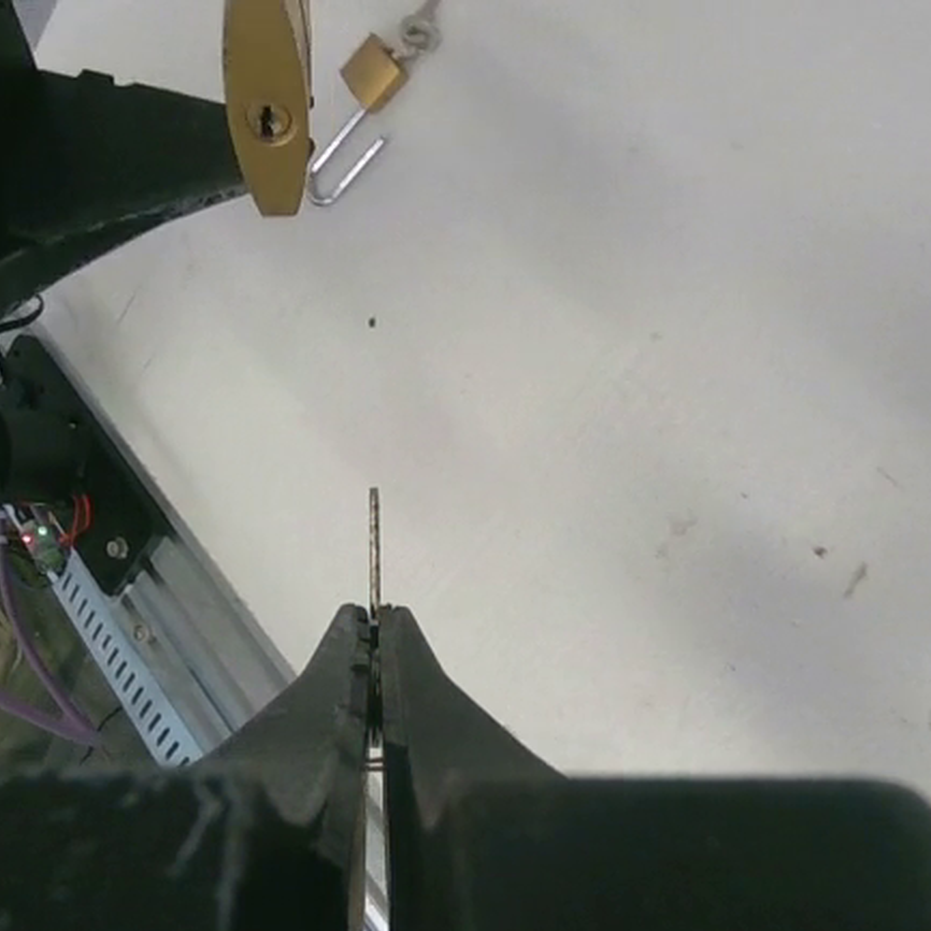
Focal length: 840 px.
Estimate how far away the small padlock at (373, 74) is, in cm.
40.5
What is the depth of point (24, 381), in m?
0.578
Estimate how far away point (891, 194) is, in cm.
30.9
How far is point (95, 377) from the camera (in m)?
0.551
